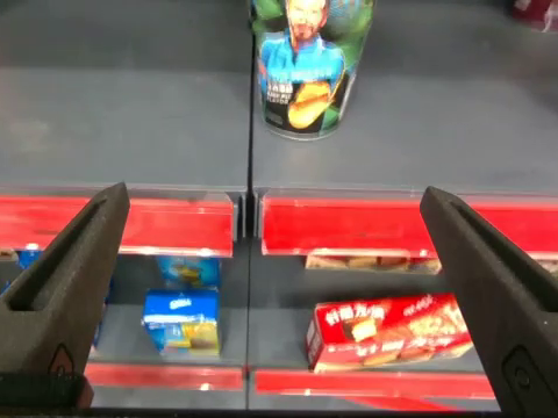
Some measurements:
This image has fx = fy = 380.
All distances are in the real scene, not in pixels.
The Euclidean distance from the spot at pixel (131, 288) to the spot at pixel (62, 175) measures 38 cm.
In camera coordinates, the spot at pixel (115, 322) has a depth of 56 cm.
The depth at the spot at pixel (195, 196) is 25 cm.
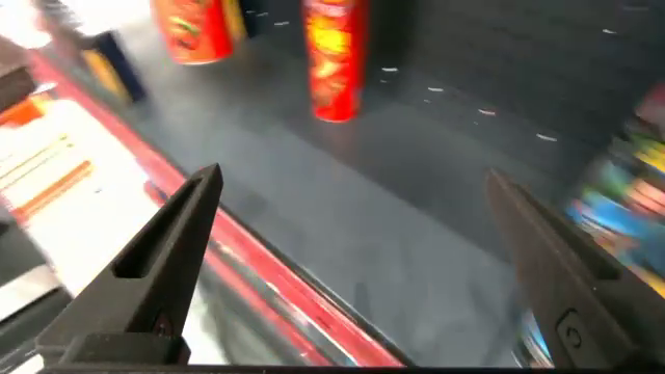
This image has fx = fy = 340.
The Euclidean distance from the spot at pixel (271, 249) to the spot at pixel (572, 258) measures 31 cm.
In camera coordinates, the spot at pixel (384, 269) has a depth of 35 cm.
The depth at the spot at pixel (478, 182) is 40 cm.
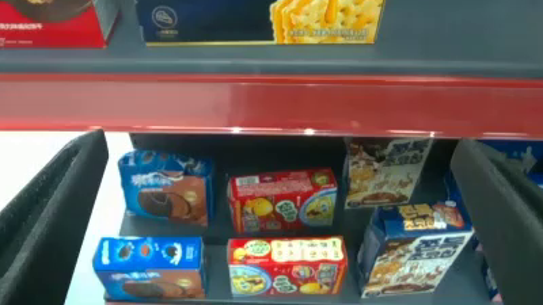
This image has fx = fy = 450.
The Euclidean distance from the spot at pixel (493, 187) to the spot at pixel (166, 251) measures 48 cm.
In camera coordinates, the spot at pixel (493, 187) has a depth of 11 cm.
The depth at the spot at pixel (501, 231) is 10 cm.
